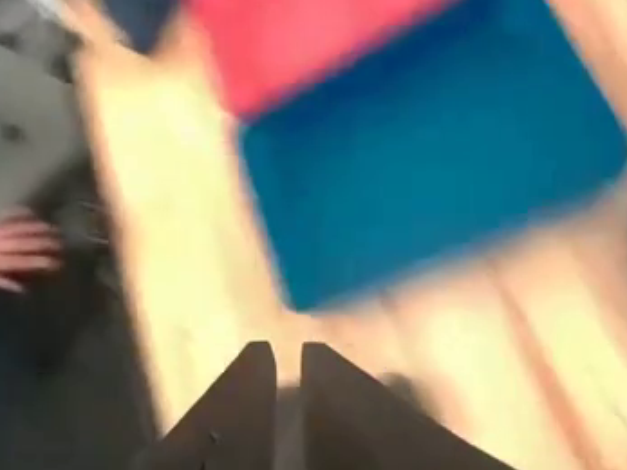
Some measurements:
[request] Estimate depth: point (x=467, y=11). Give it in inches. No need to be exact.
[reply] Approx. 19 in
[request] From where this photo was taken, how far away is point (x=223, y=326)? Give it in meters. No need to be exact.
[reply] Approx. 0.56 m
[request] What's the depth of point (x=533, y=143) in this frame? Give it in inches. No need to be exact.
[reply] Approx. 19 in
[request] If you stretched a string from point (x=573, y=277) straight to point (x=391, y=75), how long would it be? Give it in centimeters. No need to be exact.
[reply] Approx. 23 cm
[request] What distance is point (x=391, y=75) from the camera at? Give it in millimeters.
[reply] Approx. 534 mm
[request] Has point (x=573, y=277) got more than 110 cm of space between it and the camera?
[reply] No
